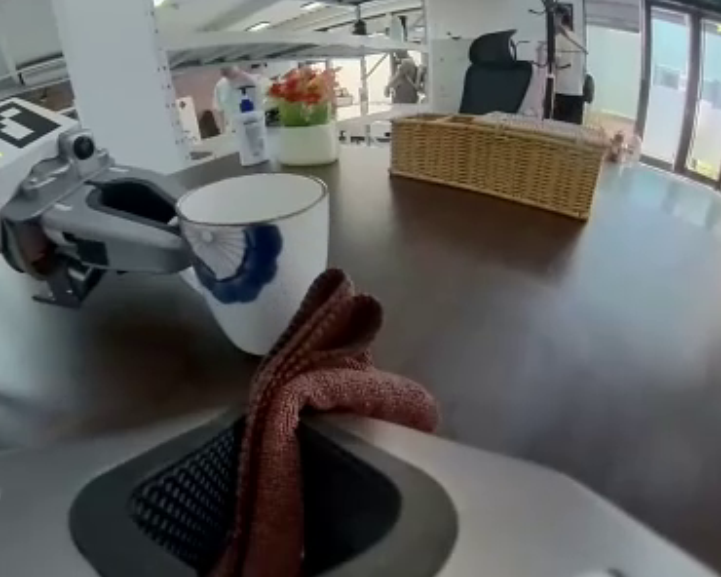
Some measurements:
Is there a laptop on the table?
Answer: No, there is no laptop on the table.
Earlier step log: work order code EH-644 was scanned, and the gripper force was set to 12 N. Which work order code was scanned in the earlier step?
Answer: EH-644
Does the spot at pixel (141, 193) lie farther from the camera than the point near (285, 437)? Return a boolean.
Answer: True
Report the depth value at the spot at pixel (439, 431). Tell me briefly.
Answer: 14.8cm from the camera.
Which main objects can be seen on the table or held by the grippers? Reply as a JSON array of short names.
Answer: ["mug", "cloth", "wicker basket", "pump bottle", "potted flowers"]
Tell me the distance from the camera to the mug near (254, 258). Tell me briefly.
Answer: Roughly 12.7cm.
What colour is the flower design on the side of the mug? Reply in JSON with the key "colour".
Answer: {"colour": "blue"}
